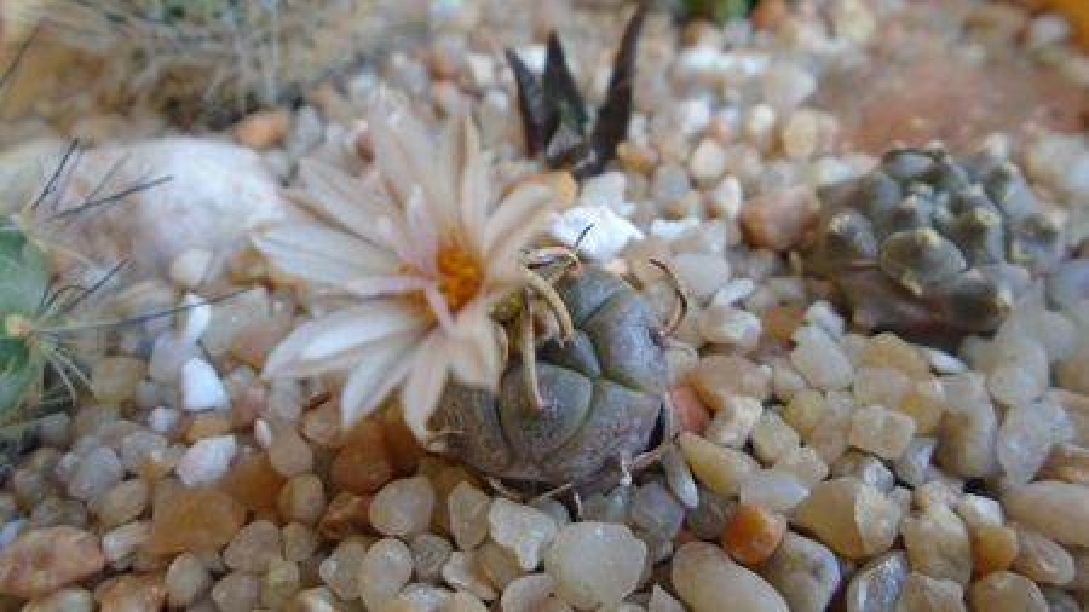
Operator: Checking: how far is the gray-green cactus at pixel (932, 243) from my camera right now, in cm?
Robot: 19.8
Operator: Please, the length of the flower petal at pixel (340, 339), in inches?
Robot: 0.5
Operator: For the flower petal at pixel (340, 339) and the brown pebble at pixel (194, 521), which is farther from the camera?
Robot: brown pebble
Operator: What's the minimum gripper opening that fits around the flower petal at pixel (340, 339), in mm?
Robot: 4
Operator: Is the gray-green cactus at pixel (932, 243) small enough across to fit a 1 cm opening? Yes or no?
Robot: No
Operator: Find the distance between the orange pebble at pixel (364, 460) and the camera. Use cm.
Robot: 18.8
